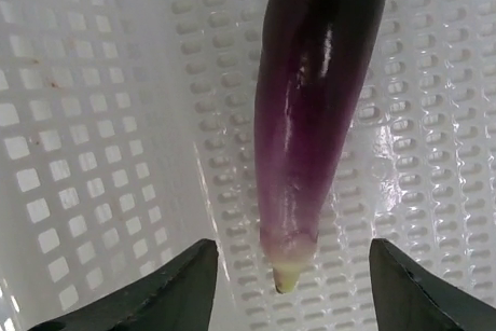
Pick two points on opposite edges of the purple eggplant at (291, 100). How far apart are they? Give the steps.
True size ≈ 3.9 cm
Edge pixels: (257, 92), (351, 116)
Size in the image = √((351 − 257)² + (116 − 92)²) = 97 px
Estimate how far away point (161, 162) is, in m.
0.201
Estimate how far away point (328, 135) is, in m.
0.171
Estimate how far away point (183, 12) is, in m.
0.200
